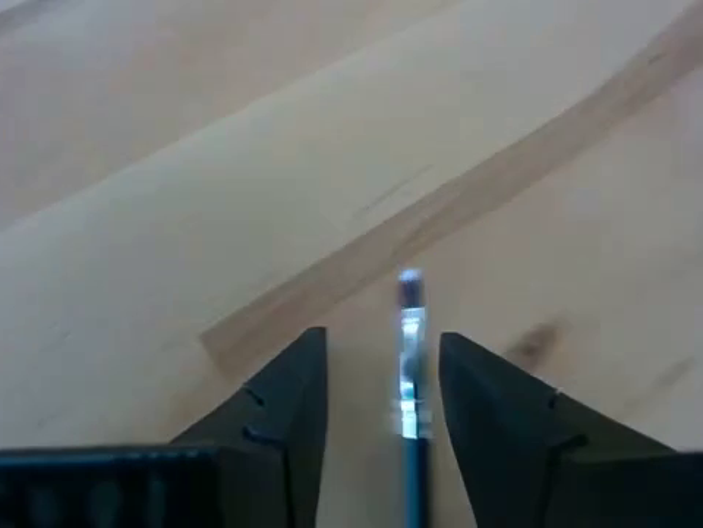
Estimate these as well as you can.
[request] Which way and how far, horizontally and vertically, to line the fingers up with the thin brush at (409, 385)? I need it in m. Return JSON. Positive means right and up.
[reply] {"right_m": 0.005, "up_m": -0.010}
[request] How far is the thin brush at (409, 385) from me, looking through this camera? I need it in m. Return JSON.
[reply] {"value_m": 0.114}
